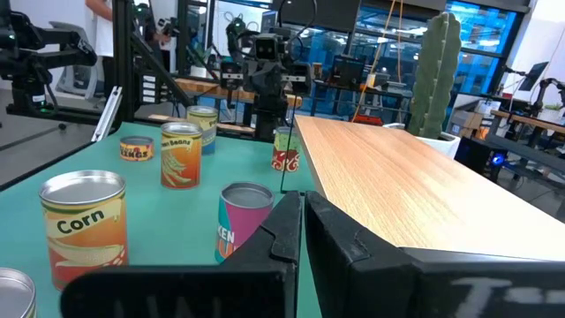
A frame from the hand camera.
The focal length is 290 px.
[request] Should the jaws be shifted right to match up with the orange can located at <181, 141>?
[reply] No.
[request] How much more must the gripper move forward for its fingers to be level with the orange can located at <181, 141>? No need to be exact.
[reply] About 337mm.
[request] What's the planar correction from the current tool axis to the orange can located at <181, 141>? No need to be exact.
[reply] 168mm left and 80mm down.
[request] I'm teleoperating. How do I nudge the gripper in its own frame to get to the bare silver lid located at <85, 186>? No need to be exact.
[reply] 192mm left, 63mm down and 142mm forward.
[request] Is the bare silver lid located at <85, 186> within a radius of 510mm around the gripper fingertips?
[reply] Yes.
